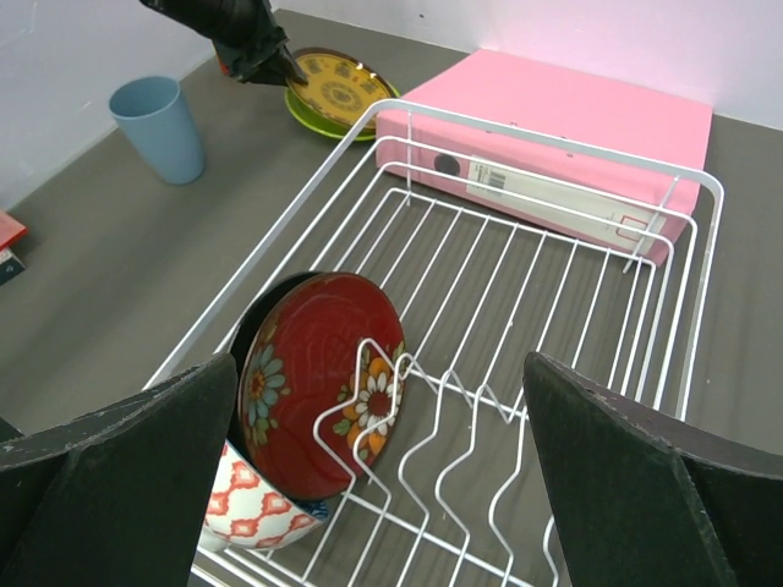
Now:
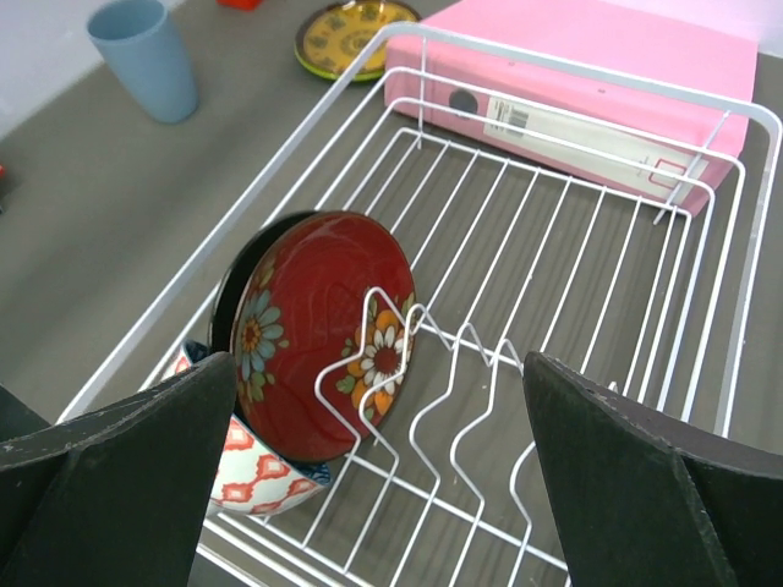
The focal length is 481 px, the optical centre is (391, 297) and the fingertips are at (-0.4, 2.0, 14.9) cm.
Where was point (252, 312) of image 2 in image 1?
[257, 364]
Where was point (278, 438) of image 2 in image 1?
[280, 478]
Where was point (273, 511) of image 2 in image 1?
[276, 545]
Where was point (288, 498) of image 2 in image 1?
[289, 532]
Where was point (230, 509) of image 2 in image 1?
[237, 544]
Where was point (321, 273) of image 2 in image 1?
[319, 326]
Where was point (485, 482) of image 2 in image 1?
[471, 516]
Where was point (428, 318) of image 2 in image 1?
[416, 365]
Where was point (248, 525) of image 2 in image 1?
[253, 560]
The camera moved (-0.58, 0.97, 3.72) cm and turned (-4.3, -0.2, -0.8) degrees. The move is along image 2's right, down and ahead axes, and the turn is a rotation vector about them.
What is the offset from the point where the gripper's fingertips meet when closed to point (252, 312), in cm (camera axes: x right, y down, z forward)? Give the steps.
Same point in image 1: (257, 364)
Lens distortion: small
Without the rotation = (257, 364) rotated by (4.3, 0.2, 0.8) degrees = (259, 326)
Shift in y = 326 - 312 = 14 px
Pixels from centre = 326 - 297 = 29 px
Depth = (focal length * move down - pixels from centre * move ahead) / shift = (481 * 0.97 - 29 * 3.72) / 14 = (466.57 - 107.88) / 14 = 358.69 / 14 = 25.6 cm
Right of the camera = (x - centre x) * depth / focal length = (252 - 391) * 25.6 / 481 = -7.4 cm
Down from the camera = (y - centre y) * depth / focal length = (312 - 297) * 25.6 / 481 = 0.8 cm
From the fingertips = (right, down, depth) - fingertips = (-7.4, 0.8, 25.6) - (-0.4, 2.0, 14.9) = (-7.0, -1.2, 10.7) cm
If I closed now, would that point be between the fingertips? no
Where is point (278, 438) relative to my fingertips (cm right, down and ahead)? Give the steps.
Same point in image 1: (280, 478)
Lens distortion: small
Without the rotation = (280, 478) rotated by (4.3, 0.2, 0.8) degrees = (282, 436)
Shift in x = 282 - 278 = 4 px, too small to triangulate
Depth by eye ≈ 27.5 cm
Right of the camera = (x - centre x) * depth / focal length = (278 - 391) * 27.5 / 481 = -6.5 cm
Down from the camera = (y - centre y) * depth / focal length = (438 - 297) * 27.5 / 481 = 8.1 cm
From the fingertips = (right, down, depth) - fingertips = (-6.5, 8.1, 27.5) - (-0.4, 2.0, 14.9) = (-6.1, 6.1, 12.6) cm
If I closed now, would that point be between the fingertips? no
